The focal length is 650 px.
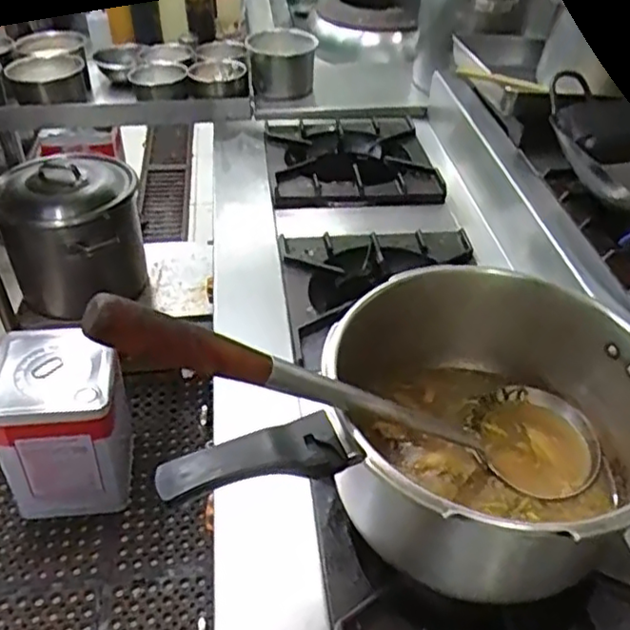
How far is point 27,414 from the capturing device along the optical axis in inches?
49.14

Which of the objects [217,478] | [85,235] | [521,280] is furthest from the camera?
[85,235]

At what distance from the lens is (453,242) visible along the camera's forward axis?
106.5 cm

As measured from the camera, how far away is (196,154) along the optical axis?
271.4 cm

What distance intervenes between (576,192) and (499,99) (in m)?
0.223

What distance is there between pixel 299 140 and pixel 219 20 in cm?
42.7

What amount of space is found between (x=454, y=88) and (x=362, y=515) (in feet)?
2.888

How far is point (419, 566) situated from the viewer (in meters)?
0.579

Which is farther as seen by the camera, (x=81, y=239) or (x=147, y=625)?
(x=81, y=239)

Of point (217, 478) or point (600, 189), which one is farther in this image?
point (600, 189)

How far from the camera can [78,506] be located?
1433 millimetres

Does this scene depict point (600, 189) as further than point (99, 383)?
No

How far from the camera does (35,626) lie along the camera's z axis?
1.296 metres

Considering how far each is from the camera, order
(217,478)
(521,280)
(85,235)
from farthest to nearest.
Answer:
(85,235)
(521,280)
(217,478)

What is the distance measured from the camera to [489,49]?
4.365ft

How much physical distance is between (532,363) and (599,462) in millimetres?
118

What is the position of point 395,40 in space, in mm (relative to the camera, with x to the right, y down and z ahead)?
(206, -703, 1671)

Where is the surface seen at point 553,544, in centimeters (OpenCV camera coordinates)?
(20.1, 19.4, 55.1)

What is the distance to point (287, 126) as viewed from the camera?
1.284 metres

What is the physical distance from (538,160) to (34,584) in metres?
1.273

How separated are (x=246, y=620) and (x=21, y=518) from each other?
0.981 metres

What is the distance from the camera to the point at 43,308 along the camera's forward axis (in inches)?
74.04

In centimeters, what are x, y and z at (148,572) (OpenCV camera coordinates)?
(-35.3, 54.7, 138.7)
